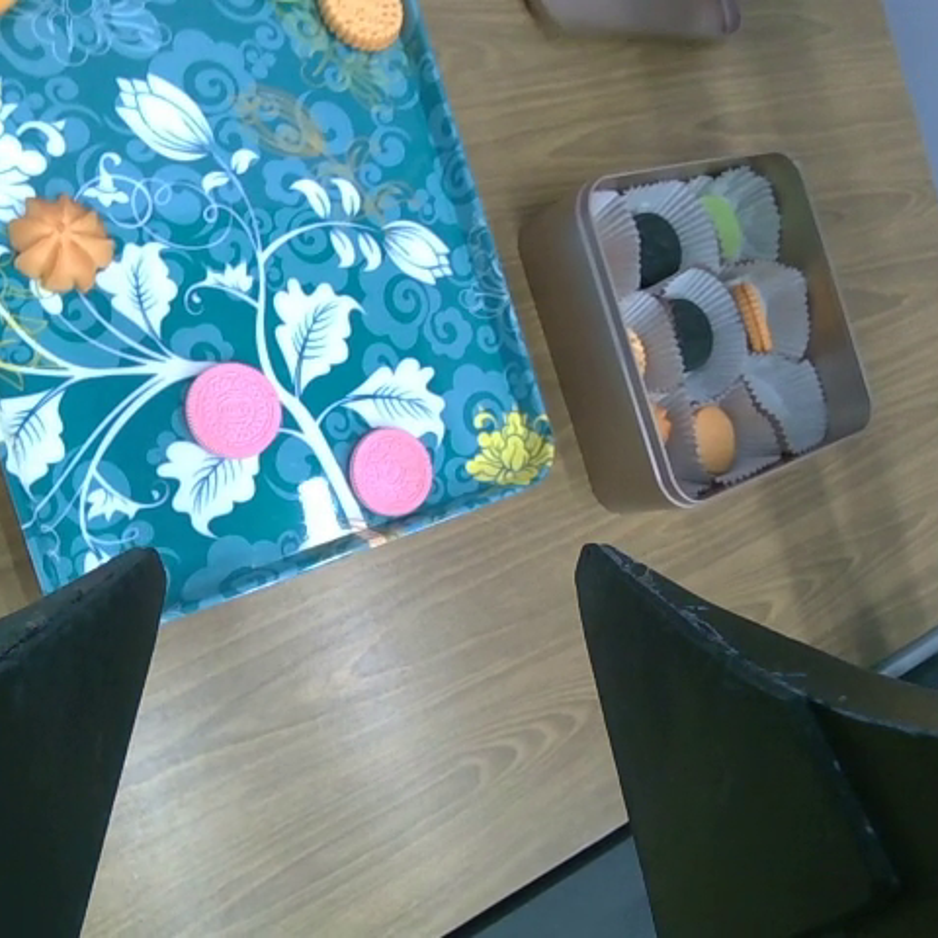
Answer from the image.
**Question:** Would nudging the camera rightward bring the orange cookie at pixel <63, 245> closer to the middle of the view?
**Answer:** no

**Question:** Which edge of the image, right or left, should be trimmed inward to remove the orange cookie at pixel <63, 245> while keeping the pink cookie at pixel <233, 409>?
**Answer:** left

**Question:** In the picture, is moving to the teal flowered tray at pixel <276, 176> from the centre a move away from or towards the right edge?
**Answer:** away from

